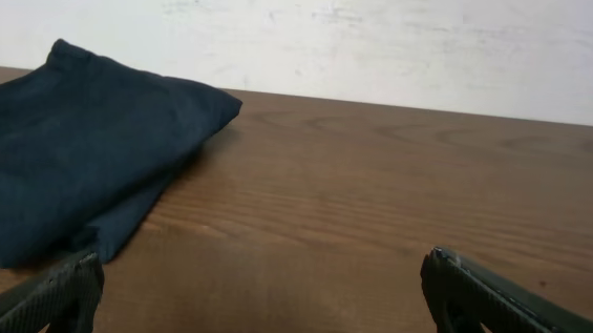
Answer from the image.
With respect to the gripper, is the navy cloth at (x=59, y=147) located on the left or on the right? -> left
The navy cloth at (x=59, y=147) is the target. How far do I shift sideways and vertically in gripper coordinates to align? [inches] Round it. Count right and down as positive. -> [-6, 2]
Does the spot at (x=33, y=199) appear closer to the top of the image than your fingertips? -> yes
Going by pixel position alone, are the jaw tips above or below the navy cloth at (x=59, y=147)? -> below
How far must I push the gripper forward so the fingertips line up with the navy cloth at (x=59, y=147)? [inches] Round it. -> 7
